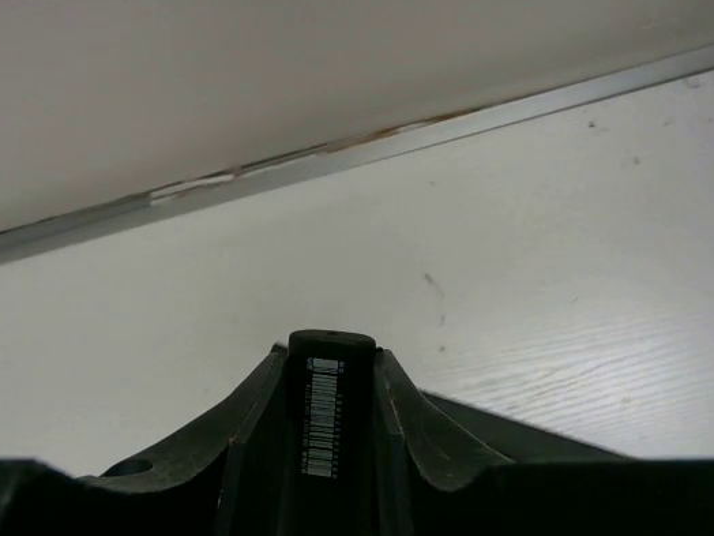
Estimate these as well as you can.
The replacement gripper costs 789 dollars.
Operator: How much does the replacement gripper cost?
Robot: The replacement gripper costs 789 dollars.
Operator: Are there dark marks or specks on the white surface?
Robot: Yes, there are a few small dark marks on it.
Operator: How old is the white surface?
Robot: Can't tell from the photo.
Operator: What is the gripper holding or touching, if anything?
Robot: It appears to be holding a dark object with a barcode label on it.
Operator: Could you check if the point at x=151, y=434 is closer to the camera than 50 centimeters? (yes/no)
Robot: Yes.
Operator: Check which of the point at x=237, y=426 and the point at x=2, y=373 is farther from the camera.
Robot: The point at x=2, y=373.
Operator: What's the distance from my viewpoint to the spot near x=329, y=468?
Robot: 14.0 centimeters.
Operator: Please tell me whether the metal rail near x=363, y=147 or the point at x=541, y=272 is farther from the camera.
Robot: The metal rail near x=363, y=147.
